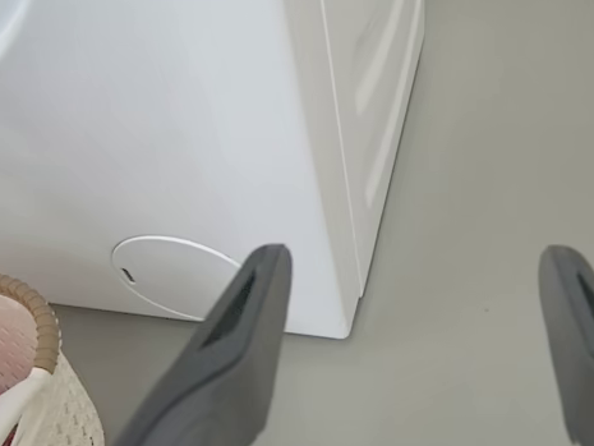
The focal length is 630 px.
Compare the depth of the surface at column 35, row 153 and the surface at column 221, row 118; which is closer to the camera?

the surface at column 221, row 118

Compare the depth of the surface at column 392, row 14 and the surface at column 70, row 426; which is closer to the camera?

the surface at column 70, row 426

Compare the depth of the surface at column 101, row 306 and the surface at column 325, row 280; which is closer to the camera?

the surface at column 325, row 280

